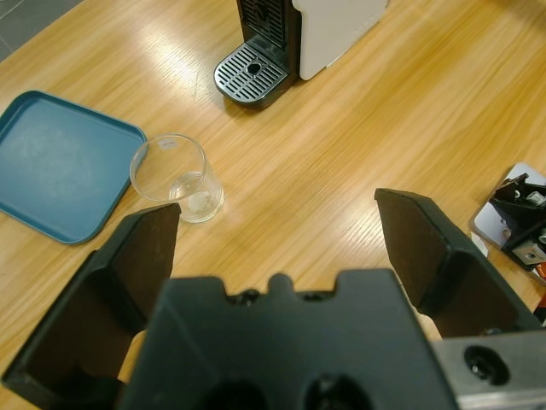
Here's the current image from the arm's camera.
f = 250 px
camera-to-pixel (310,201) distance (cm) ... 31
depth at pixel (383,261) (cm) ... 29
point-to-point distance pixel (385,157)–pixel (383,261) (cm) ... 13
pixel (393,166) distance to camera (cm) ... 32
